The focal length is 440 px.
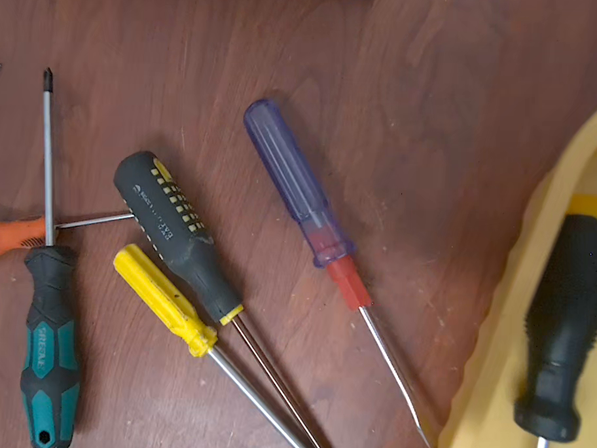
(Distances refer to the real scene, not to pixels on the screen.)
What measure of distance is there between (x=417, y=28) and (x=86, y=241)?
20.3cm

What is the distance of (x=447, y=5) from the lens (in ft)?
0.741

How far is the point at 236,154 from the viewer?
23.4 centimetres

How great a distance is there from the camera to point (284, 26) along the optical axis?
0.235 meters

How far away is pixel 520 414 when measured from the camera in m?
0.192

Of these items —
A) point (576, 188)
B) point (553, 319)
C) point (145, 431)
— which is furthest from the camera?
point (145, 431)

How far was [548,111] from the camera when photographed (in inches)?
8.57

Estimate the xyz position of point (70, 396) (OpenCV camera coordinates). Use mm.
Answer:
(-124, 88, 217)

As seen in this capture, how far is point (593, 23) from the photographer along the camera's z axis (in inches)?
8.61

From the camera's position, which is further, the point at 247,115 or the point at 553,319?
the point at 247,115

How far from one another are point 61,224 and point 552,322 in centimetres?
24.5

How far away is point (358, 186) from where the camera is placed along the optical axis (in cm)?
22.5

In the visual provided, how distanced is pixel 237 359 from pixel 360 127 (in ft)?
0.411

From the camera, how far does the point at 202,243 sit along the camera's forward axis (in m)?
0.214

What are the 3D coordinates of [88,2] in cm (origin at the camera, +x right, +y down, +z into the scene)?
(-12.9, -12.6, 25.2)

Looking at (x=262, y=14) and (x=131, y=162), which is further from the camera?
(x=262, y=14)

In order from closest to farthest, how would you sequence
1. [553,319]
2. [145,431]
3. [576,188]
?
[553,319], [576,188], [145,431]

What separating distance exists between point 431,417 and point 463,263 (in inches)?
2.59

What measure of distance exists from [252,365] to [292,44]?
0.156m

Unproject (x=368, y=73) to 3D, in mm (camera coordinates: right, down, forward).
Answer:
(31, -68, 228)

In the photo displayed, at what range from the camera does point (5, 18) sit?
25.9cm

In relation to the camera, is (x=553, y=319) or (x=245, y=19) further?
(x=245, y=19)

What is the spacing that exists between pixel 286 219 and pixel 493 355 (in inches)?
4.37
